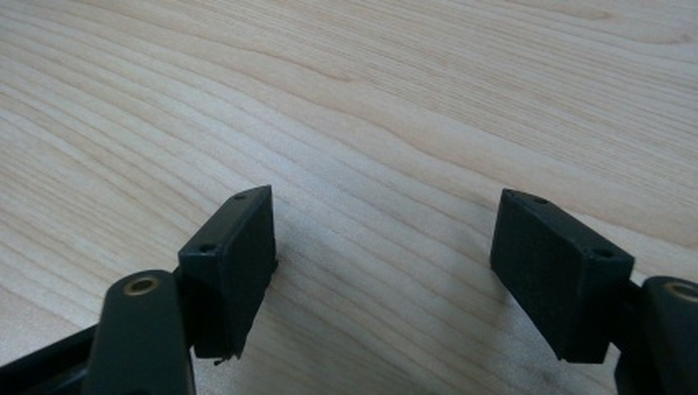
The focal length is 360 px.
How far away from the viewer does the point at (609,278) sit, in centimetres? About 6.4 centimetres.
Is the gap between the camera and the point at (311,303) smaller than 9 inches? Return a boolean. true
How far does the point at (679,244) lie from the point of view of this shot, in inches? 4.3 inches.
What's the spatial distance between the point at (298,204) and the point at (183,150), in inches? Estimated: 1.9 inches.
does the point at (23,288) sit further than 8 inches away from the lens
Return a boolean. false
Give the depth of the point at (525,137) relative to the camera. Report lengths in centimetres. 13.0 centimetres from the camera.
